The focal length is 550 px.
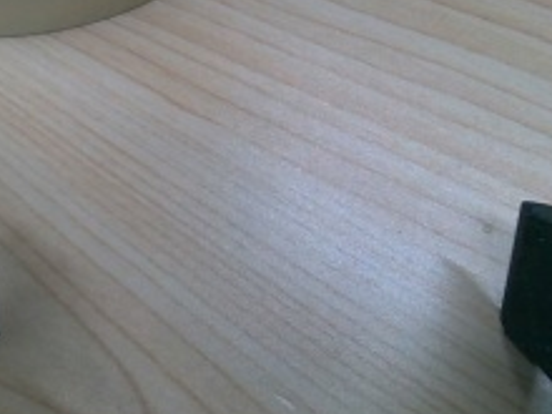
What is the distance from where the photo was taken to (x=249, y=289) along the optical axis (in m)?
0.100

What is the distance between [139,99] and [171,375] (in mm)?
58

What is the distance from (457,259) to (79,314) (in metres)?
0.071

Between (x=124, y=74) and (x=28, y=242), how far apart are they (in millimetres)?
43

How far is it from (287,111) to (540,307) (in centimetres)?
6.0

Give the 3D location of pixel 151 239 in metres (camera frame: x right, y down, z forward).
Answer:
(-0.024, 0.006, 0.102)

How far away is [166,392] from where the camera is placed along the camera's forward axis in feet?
0.298

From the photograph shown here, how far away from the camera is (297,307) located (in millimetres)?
100

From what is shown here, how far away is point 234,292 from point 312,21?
0.226 feet

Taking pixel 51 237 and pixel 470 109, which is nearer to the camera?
pixel 51 237

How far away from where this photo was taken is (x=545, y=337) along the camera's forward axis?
0.084 m

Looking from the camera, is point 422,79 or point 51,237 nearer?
point 51,237

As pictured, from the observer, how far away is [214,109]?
0.116 metres

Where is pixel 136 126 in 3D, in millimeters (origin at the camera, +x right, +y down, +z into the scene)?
(-29, -17, 112)

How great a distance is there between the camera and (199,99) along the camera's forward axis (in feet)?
0.383

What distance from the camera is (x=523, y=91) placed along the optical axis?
0.128m

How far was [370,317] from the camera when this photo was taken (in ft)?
0.332

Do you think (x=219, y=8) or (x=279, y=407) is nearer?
(x=279, y=407)

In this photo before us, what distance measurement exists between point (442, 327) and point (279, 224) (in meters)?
0.034

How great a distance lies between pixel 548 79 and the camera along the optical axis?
0.131 m

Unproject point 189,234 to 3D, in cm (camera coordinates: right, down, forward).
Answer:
(-1.7, 0.5, 10.3)
